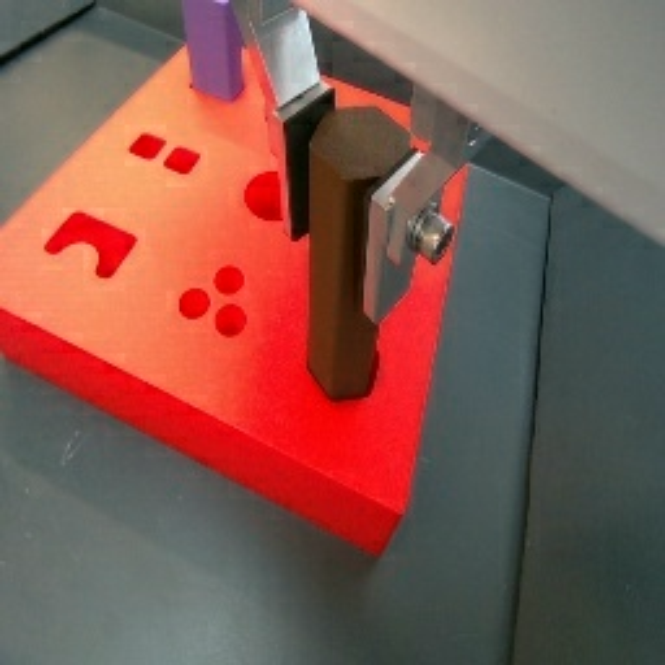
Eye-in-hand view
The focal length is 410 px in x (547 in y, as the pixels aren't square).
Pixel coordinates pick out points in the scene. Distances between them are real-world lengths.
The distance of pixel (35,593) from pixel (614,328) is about 307 millimeters.
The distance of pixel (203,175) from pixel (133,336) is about 89 millimeters.
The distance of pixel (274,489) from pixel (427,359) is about 85 millimeters.
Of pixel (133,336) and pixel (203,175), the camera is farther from pixel (203,175).
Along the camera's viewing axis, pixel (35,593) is 173 millimeters out.
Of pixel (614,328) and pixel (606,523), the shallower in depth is pixel (606,523).
